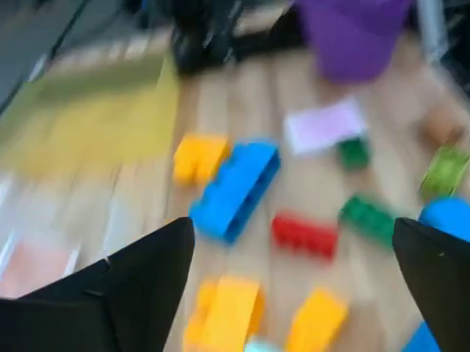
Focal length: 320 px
**Which of the yellow brick at (321, 313) or the blue brick at (223, 208) would come nearer the other if slid leftward in the camera's view?**
the yellow brick

**If a photographer sorted just the pink-backed card at (317, 127) and the yellow brick at (321, 313) into near and far layers, would the pink-backed card at (317, 127) go in the foreground or the background?**
the background

**If the gripper sweeps from the far left of the camera view to the far right, does it pass the blue brick at (223, 208) after or before passing its current position?**
before

**Comparing closeness to the camera, which of these claims is a mistake: the pink-backed card at (317, 127) is nearer or the yellow brick at (321, 313) is nearer?**
the pink-backed card is nearer

**If the camera image were mistakenly flipped horizontally, would the pink-backed card at (317, 127) appear to the left or right of the gripper?**
left

